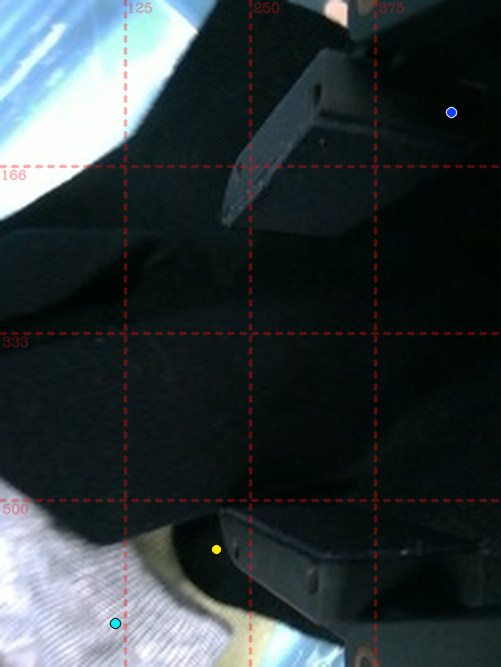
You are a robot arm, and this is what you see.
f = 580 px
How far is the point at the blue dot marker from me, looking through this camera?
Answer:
76 millimeters
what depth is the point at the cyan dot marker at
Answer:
104 millimeters
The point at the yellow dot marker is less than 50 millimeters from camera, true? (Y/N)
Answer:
N
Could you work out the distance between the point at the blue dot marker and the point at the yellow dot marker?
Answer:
87 millimeters
